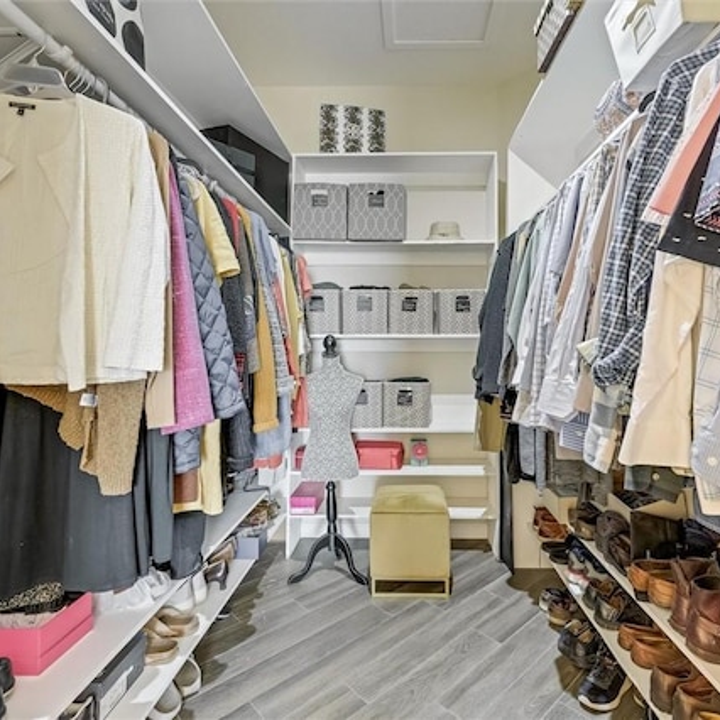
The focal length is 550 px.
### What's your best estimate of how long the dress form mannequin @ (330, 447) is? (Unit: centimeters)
113 centimetres.

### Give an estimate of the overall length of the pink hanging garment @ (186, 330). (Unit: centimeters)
53 centimetres.

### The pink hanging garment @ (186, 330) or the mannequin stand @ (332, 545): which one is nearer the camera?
The pink hanging garment.

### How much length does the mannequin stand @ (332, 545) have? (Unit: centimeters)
48 centimetres.

